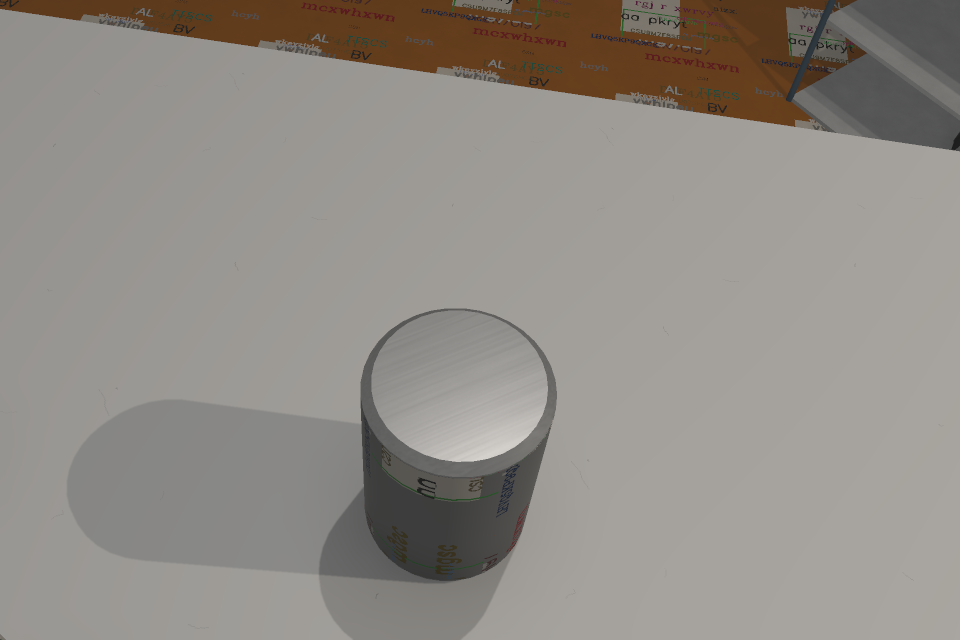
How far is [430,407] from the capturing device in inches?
14.34

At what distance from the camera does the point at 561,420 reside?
19.39 inches

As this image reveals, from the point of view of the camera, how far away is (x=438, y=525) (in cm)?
38.9

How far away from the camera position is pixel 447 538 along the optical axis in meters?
0.398

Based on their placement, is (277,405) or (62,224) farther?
(62,224)

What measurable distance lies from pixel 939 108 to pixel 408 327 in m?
1.897

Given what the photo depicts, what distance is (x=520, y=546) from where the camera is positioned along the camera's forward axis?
453mm

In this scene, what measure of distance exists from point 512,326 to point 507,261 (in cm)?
16.2

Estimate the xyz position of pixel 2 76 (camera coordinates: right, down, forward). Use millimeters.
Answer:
(-287, -146, 599)

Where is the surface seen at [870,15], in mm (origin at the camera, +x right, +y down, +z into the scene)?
(714, -556, 1822)

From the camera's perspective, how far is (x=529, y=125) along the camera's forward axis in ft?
2.003

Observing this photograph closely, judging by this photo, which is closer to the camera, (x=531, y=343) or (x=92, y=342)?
(x=531, y=343)

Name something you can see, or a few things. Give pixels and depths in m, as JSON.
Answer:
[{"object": "can", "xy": [453, 440], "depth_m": 0.357}]

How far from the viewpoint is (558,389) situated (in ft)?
1.649

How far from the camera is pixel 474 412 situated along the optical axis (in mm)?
364

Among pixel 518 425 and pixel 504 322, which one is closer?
pixel 518 425

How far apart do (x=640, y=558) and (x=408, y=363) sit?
0.517 ft

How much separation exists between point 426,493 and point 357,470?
4.23 inches
